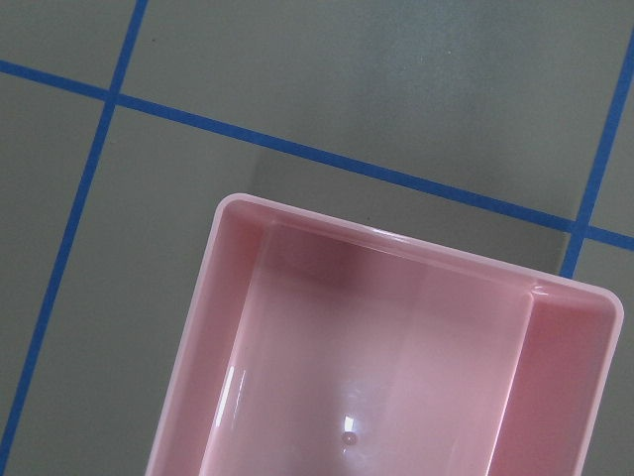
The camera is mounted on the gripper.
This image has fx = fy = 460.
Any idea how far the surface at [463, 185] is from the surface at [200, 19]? 26.3 cm
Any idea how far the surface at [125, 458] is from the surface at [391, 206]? 31.0 cm
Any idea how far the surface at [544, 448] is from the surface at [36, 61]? 50.5 cm
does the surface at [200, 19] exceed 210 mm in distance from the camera yes
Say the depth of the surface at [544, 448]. 29.8 cm
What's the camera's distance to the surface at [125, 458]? 39.0 cm
